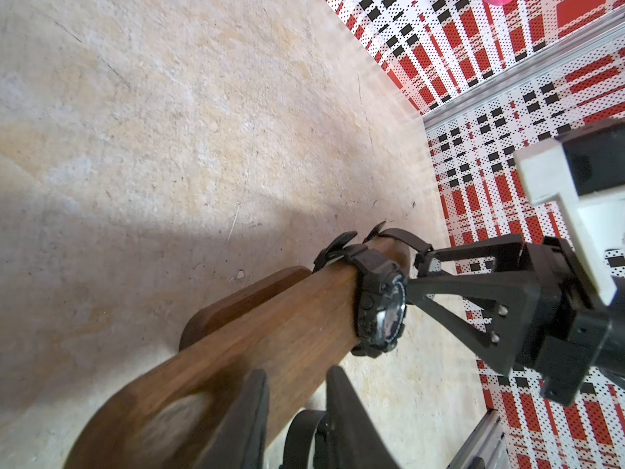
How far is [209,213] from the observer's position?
0.652 ft

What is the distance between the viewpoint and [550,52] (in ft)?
2.16

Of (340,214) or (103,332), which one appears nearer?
(103,332)

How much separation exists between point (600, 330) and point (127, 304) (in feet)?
0.84

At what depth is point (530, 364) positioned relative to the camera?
0.18 metres

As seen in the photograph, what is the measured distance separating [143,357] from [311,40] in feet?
1.39

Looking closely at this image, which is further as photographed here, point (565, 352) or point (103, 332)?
point (565, 352)

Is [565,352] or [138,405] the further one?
[565,352]

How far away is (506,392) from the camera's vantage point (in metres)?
0.66

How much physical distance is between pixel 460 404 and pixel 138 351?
0.56 meters

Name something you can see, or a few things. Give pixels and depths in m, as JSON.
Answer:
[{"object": "chunky black watch", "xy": [381, 309], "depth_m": 0.159}]

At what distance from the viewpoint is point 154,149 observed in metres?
0.18

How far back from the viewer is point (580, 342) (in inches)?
6.04

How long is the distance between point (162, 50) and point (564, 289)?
1.052ft

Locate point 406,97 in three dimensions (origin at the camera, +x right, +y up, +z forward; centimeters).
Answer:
(24.3, 33.4, 70.3)

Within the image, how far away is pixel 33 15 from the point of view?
141mm

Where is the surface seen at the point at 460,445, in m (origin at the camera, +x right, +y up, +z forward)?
(0.246, -0.332, 0.463)

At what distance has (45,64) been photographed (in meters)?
0.14
